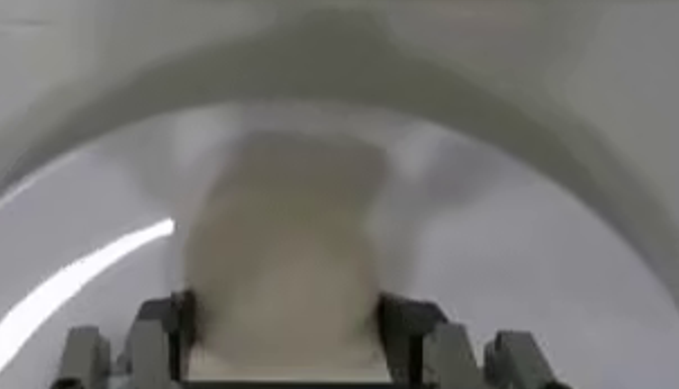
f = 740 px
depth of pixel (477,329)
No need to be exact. About 27 cm.
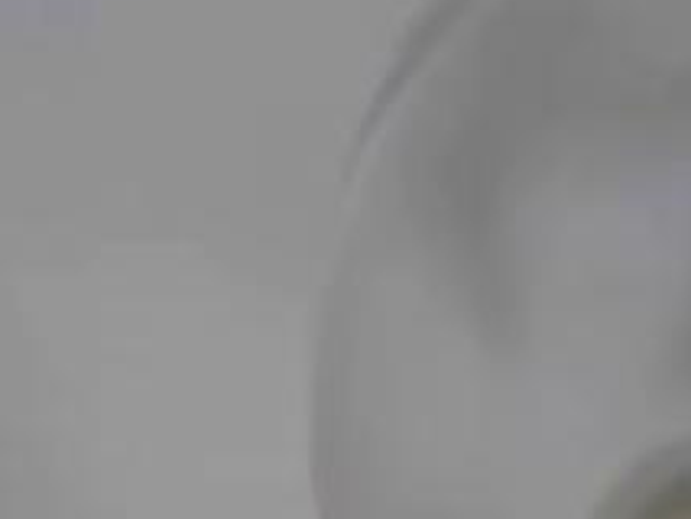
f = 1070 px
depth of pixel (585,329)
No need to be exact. About 29 cm.
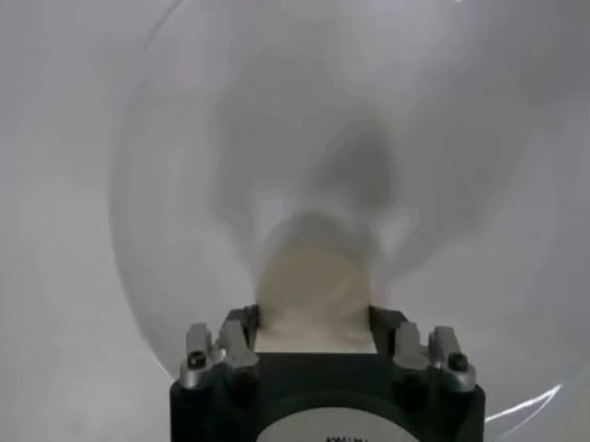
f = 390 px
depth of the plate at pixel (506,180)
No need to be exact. About 24 cm.
